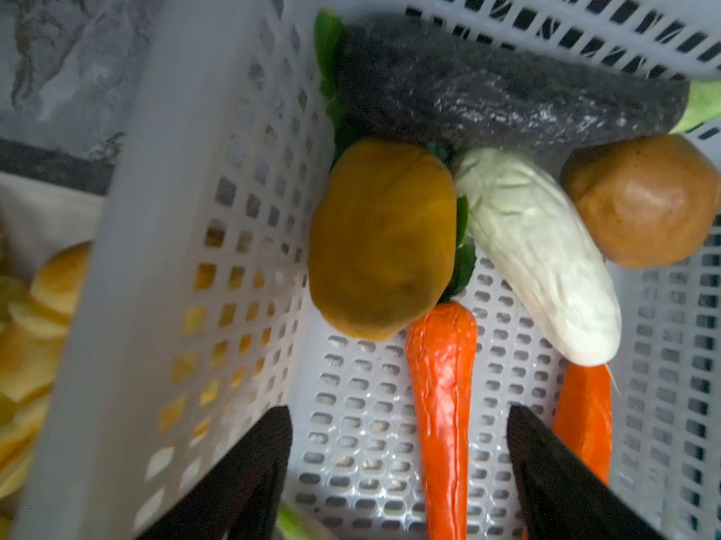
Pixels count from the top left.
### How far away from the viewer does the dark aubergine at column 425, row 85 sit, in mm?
112 millimetres.

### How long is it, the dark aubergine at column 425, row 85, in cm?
12.4 centimetres.

